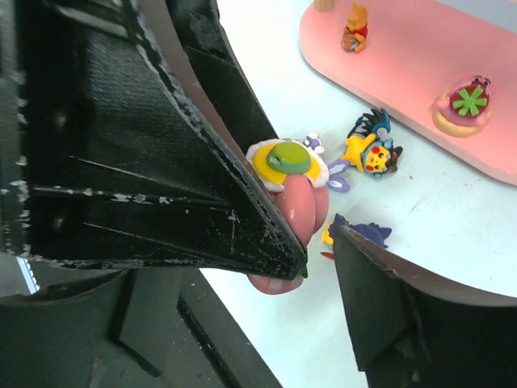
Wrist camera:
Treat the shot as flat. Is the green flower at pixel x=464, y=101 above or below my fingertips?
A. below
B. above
B

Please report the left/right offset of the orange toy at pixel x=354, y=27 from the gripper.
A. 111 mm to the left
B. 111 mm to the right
B

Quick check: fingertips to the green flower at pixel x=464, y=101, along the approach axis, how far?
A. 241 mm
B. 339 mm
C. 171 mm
C

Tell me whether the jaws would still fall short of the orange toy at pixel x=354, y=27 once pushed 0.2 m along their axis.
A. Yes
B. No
A

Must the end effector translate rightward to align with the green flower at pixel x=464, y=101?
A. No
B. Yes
B

